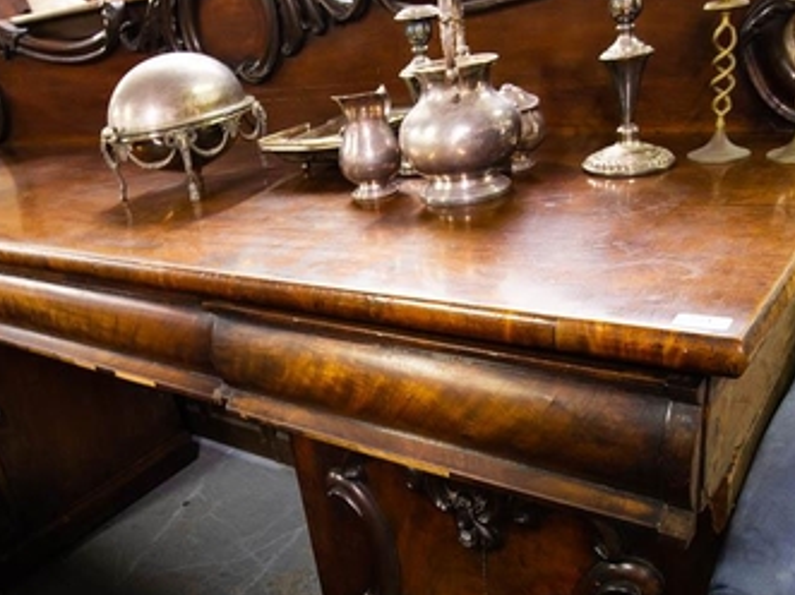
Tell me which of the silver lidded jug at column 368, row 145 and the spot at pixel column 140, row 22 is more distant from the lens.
The spot at pixel column 140, row 22
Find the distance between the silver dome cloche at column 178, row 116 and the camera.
About 1.65 m
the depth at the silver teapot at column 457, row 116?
About 1.34 m
